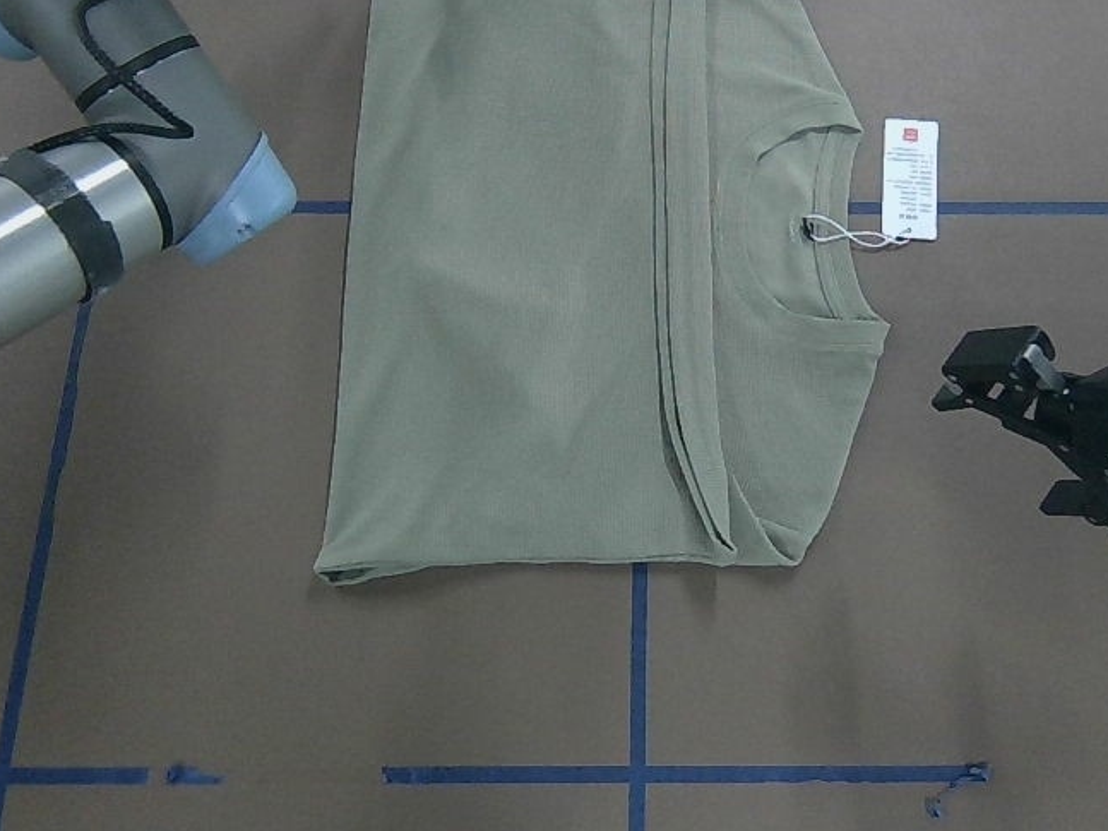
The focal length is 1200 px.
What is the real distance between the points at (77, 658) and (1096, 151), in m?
0.810
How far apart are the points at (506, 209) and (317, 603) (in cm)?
30.9
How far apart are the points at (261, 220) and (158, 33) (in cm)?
11.2
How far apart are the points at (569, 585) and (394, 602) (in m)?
0.116
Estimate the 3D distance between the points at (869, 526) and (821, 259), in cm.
20.0
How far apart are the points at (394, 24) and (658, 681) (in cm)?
54.0
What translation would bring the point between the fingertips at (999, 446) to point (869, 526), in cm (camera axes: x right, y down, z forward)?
-5.5, 6.5, 12.3
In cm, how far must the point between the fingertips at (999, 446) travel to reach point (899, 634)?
16.6
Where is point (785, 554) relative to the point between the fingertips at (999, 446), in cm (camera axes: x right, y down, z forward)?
-11.5, 8.0, 10.1
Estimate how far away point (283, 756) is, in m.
0.759
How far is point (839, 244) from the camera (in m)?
0.890
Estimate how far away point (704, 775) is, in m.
0.759
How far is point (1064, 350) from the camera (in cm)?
86.2
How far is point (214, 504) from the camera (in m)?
0.818
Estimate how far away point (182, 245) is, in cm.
67.2
